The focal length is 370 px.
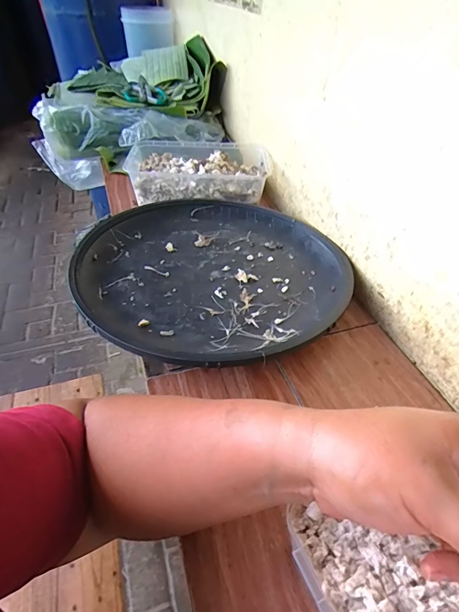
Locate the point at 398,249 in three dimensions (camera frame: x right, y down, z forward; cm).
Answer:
(20.3, -6.8, 44.7)

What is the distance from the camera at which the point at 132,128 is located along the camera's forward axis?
764mm

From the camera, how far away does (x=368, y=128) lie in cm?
46.7

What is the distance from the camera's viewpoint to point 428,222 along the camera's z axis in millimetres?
400

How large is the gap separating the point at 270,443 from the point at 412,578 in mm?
114

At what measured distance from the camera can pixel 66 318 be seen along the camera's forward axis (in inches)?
60.70

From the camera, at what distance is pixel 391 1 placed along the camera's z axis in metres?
0.39

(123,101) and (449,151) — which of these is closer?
(449,151)

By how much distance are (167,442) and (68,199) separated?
2.22 meters

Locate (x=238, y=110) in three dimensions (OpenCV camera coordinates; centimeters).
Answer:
(2.1, -43.1, 83.1)

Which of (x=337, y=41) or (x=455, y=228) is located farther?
(x=337, y=41)

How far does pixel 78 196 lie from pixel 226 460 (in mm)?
2237

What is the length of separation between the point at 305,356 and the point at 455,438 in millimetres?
269

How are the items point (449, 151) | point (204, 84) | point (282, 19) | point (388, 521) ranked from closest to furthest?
point (388, 521)
point (449, 151)
point (282, 19)
point (204, 84)

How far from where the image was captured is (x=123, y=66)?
3.825 ft

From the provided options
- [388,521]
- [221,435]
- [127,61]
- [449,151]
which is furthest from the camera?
[127,61]

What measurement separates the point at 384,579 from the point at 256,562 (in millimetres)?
112

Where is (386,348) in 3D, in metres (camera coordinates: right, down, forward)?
(0.197, 0.054, 0.466)

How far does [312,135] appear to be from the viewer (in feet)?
1.91

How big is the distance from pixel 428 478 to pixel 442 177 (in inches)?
12.41

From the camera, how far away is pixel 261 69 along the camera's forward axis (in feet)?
2.30

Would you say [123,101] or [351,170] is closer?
[351,170]

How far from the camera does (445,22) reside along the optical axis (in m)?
0.34
